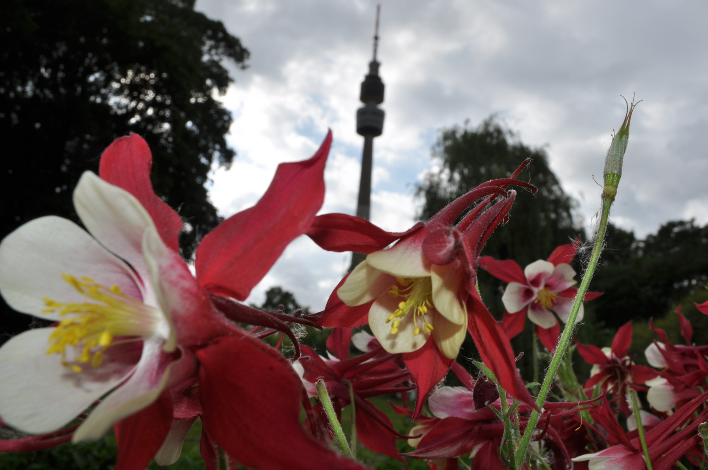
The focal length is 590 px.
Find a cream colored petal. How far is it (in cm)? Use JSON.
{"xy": [113, 219], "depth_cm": 11.2}
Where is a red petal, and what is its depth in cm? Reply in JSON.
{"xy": [262, 228], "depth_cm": 11.1}
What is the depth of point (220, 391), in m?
0.106
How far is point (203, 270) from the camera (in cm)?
11.3
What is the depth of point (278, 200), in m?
0.111
